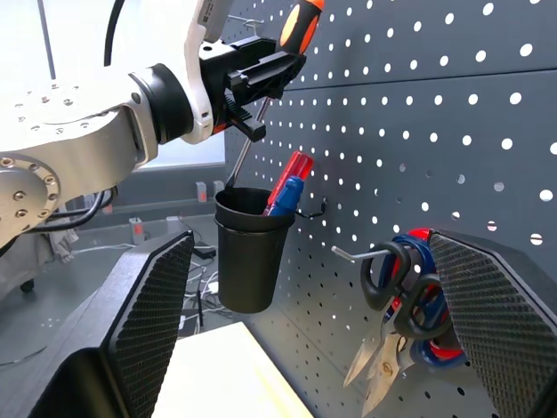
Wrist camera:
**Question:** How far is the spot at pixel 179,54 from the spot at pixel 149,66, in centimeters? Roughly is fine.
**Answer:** It comes to 2 centimeters.

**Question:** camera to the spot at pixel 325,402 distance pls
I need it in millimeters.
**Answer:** 481 millimeters or so.

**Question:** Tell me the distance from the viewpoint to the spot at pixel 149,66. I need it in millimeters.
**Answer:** Its depth is about 227 millimeters.

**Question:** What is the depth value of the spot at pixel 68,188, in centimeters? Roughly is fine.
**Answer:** The depth is 20 centimeters.

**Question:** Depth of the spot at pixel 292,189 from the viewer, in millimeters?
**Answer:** It's about 308 millimeters away.

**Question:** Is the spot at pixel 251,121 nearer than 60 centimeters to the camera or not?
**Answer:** yes

